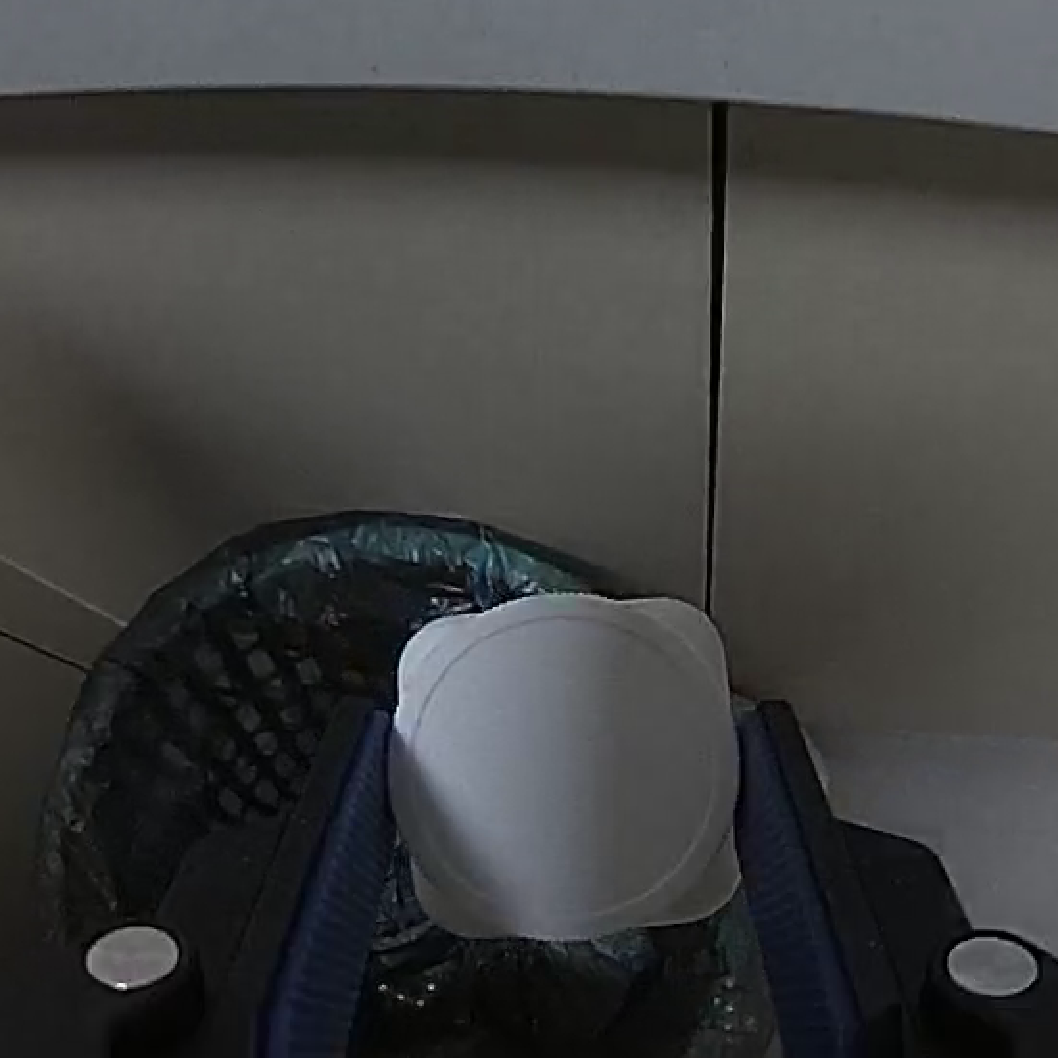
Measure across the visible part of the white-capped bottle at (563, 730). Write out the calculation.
True size ≈ 3.6 cm
Opposite edges: (563, 596), (563, 941)
Apparent size = 941 − 596 = 345 px
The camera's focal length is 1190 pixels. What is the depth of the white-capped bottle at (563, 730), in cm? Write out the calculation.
Distance = focal length × true size / apparent size = 1190 × 3.6 / 345 = 12.4 cm
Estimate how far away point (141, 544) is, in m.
0.578
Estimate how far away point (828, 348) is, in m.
0.271
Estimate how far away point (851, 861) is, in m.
0.090
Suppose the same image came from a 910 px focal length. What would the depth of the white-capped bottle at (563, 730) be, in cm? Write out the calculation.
Distance = focal length × true size / apparent size = 910 × 3.6 / 345 = 9.5 cm
